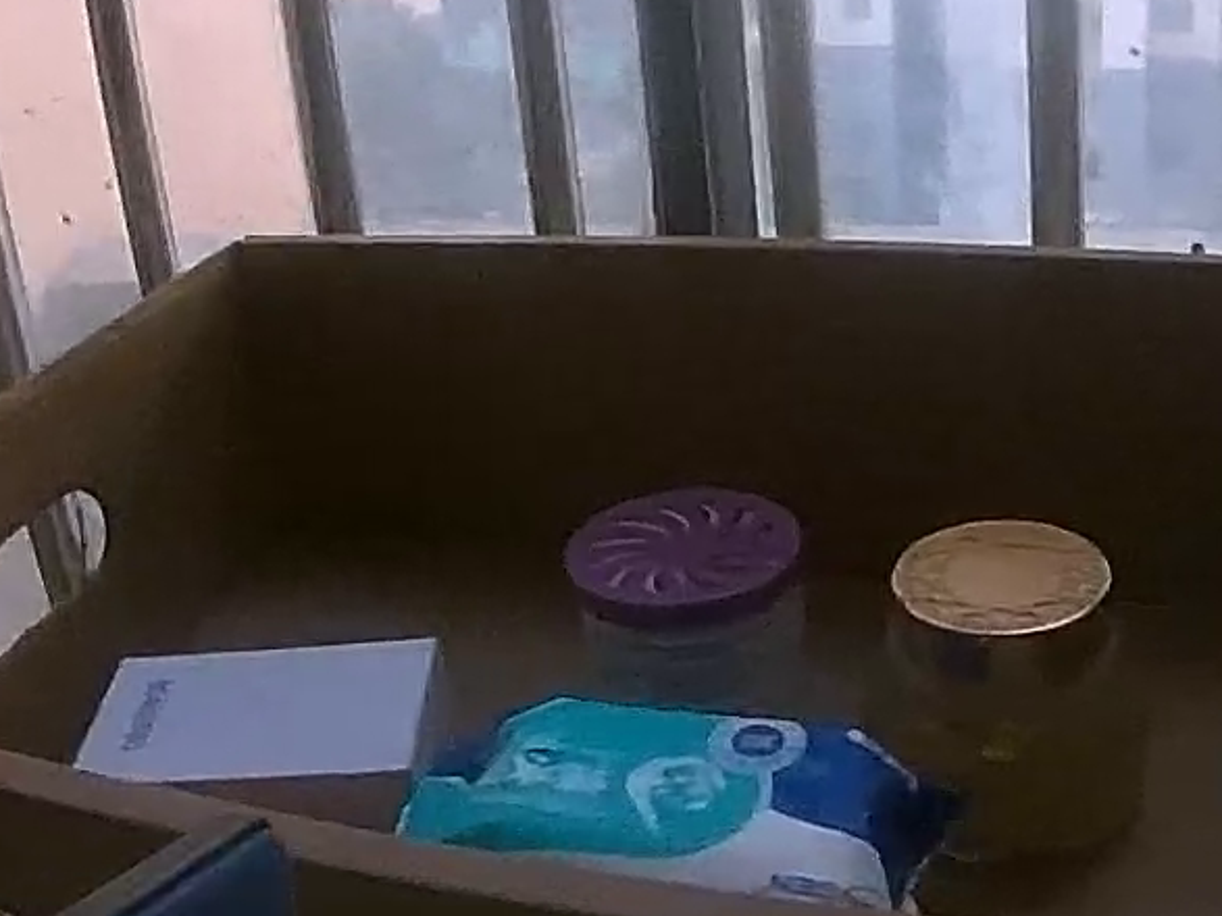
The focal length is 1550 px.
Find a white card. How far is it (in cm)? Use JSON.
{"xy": [257, 708], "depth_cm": 40.2}
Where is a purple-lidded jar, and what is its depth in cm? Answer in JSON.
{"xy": [688, 558], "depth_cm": 43.3}
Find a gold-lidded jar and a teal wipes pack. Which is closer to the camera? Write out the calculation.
Gold-lidded jar: pixel (1006, 683), depth: about 37.0 cm
Teal wipes pack: pixel (683, 787), depth: about 33.1 cm
Depths: 33.1 < 37.0
Closer to the camera: teal wipes pack
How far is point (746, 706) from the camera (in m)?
0.425
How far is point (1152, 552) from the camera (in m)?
0.474
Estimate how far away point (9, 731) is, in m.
0.421
